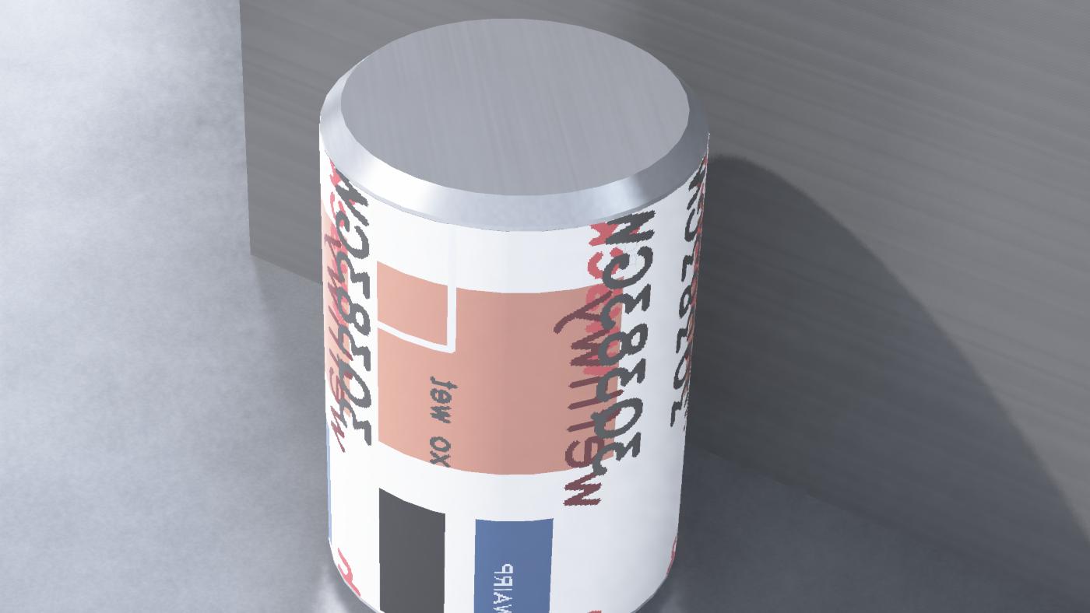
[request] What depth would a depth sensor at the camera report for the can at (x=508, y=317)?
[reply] 459 millimeters.
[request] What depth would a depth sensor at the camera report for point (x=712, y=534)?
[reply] 544 millimeters.
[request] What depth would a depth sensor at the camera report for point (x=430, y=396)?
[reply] 473 millimeters.
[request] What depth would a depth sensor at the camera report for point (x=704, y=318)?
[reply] 549 millimeters.
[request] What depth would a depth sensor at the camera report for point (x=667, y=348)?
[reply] 483 millimeters.
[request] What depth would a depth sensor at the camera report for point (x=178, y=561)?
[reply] 531 millimeters.
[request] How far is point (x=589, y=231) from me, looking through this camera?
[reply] Depth: 451 millimeters.
